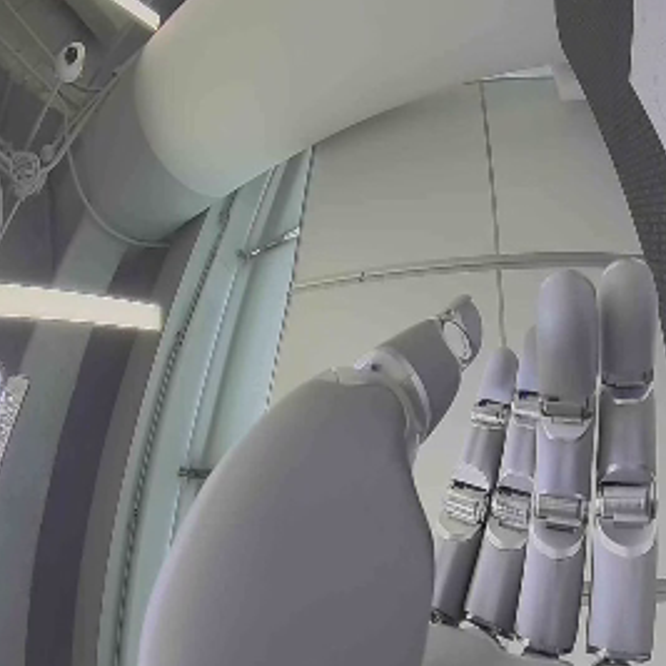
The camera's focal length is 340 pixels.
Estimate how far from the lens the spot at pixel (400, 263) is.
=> 125.2 cm or so.
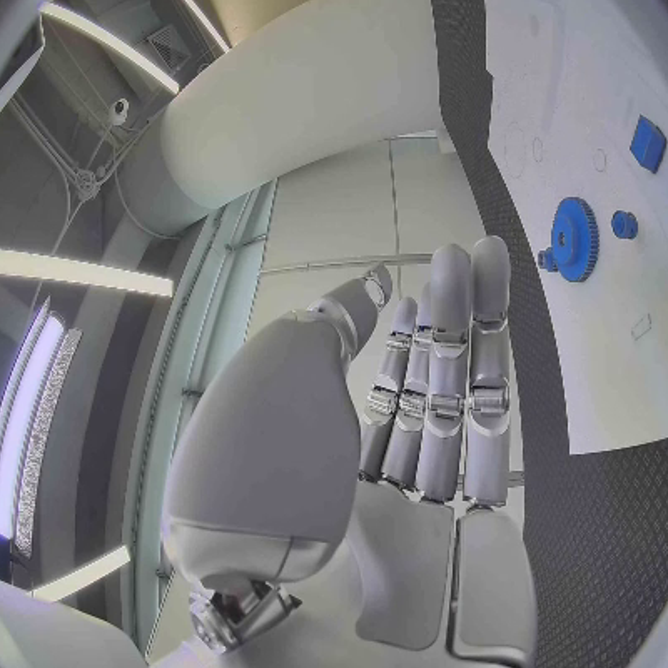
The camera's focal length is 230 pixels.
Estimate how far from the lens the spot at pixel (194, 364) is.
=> 166.8 cm or so.
